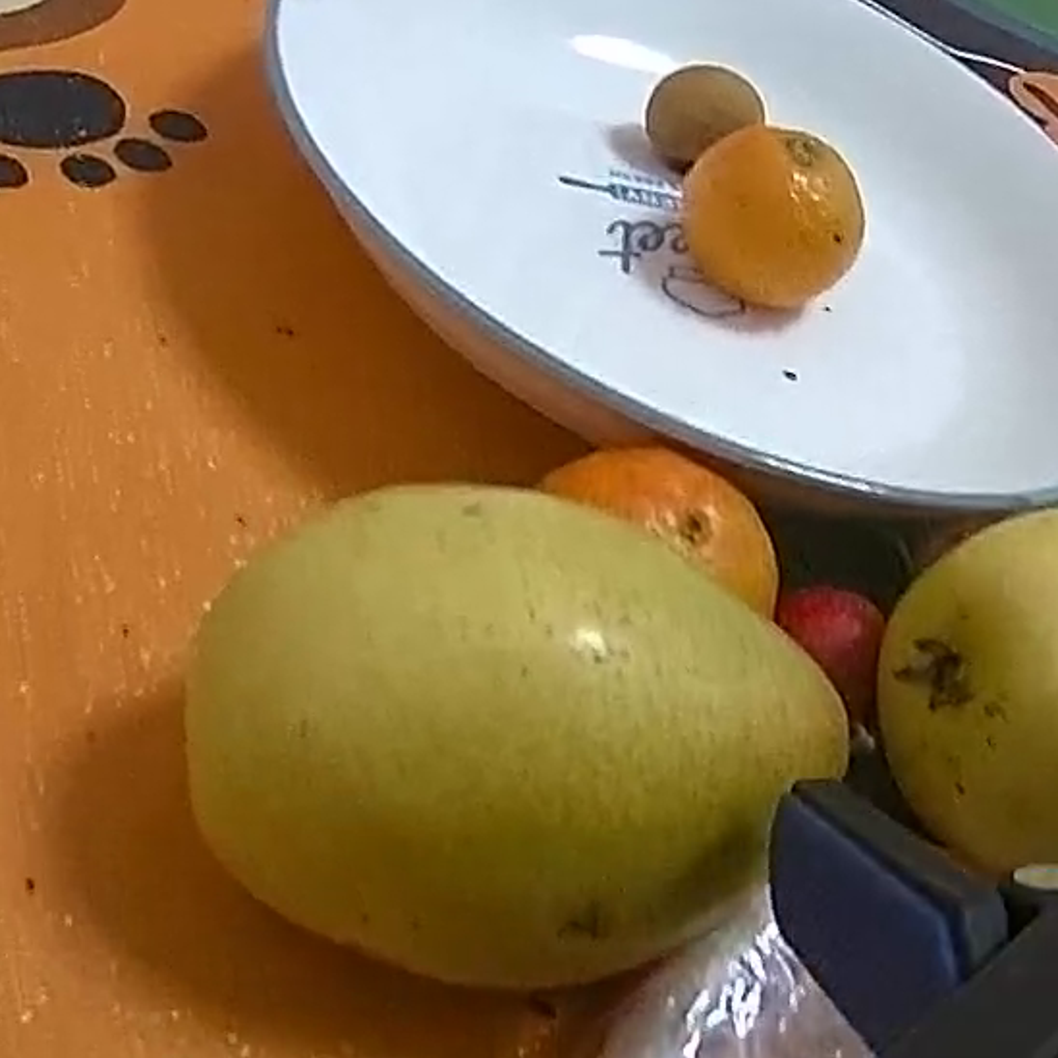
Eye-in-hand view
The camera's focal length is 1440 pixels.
Does the small orange near x=717, y=506 appear somewhere other than left of the photo's centre?
=> yes
If the small orange near x=717, y=506 must end up exactly halfway across the photo, which way does it travel, right or left?
=> left
If the items were numbered upward starting from the bottom of the picture, which of the large yellow pear near x=501, y=742 or the small orange near x=717, y=506 gets the larger number?
=> the small orange
